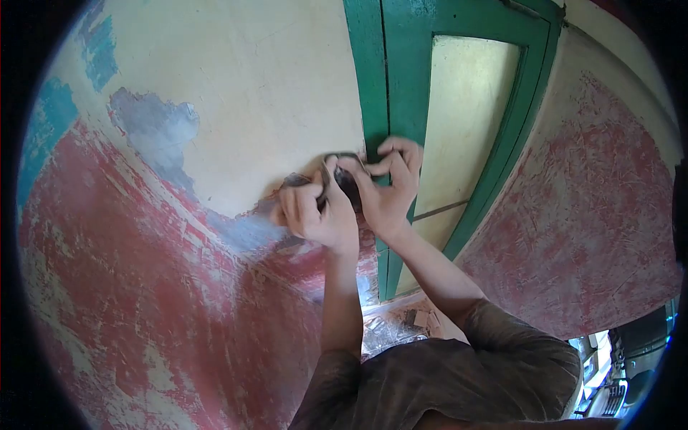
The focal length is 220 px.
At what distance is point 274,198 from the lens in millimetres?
310

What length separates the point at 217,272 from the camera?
0.308m

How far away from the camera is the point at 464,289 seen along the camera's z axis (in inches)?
13.78

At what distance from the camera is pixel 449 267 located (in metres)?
0.346

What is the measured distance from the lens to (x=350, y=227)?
30.7 centimetres

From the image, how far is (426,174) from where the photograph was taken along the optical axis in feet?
1.338

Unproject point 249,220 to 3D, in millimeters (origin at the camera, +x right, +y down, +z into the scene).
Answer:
(-169, 8, 333)

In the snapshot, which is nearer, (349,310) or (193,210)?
(193,210)

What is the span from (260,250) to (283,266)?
0.107 m

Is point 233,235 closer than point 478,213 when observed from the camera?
Yes

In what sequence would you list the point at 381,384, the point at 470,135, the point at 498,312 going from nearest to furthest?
1. the point at 381,384
2. the point at 498,312
3. the point at 470,135

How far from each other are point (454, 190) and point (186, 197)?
539 mm

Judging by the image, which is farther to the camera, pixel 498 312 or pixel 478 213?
pixel 478 213

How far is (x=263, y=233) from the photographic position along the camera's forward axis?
1.222 ft

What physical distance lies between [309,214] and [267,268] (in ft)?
0.989

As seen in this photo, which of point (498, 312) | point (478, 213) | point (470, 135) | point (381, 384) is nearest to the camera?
point (381, 384)

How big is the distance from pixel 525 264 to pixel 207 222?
0.828 m

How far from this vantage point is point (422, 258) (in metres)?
0.334

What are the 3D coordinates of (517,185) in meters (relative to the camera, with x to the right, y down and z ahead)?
(0.461, -0.083, 0.488)

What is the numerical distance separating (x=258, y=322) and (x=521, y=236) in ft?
2.393

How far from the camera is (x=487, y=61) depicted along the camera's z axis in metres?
0.218

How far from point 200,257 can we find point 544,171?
0.721 m

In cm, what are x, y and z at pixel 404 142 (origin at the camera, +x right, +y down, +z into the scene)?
(6.6, -9.4, 26.9)
